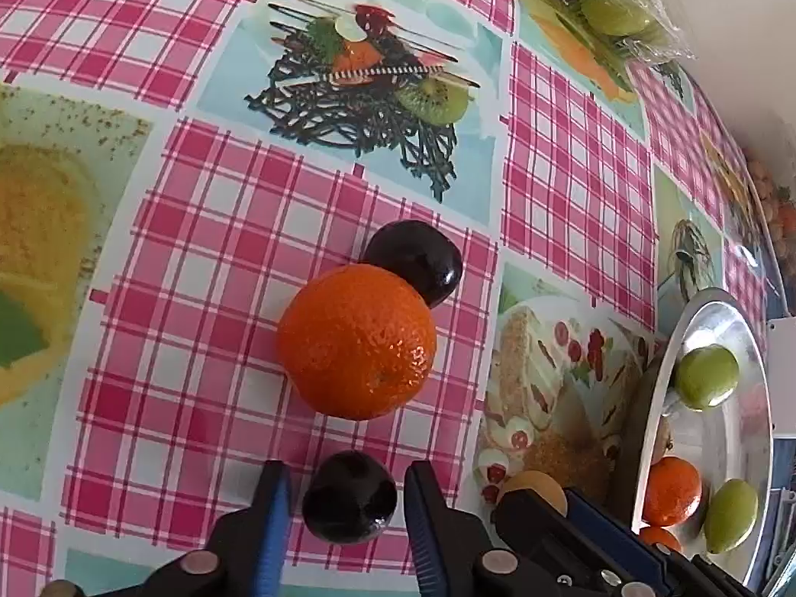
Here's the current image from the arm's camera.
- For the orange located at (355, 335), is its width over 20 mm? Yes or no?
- Yes
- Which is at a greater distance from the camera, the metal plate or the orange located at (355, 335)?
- The metal plate is more distant.
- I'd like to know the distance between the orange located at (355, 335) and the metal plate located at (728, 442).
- About 323 mm apart.
